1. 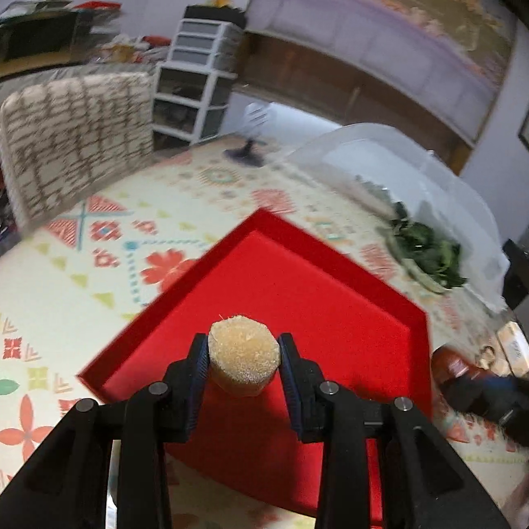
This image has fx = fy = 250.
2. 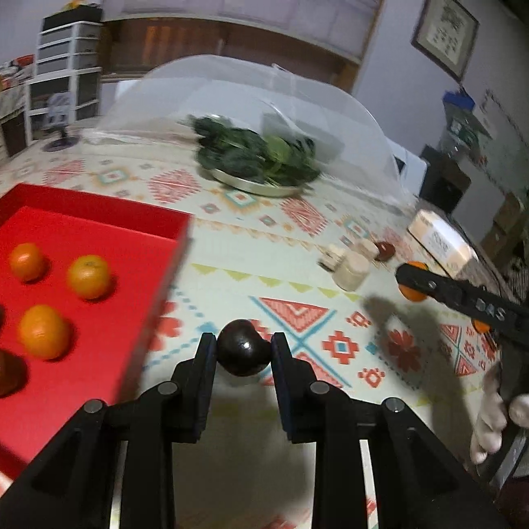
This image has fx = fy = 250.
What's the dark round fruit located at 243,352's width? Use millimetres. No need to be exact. 28
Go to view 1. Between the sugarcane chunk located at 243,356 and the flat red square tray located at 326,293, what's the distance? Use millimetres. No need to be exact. 170
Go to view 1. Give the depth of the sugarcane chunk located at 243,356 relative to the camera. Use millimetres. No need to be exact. 100
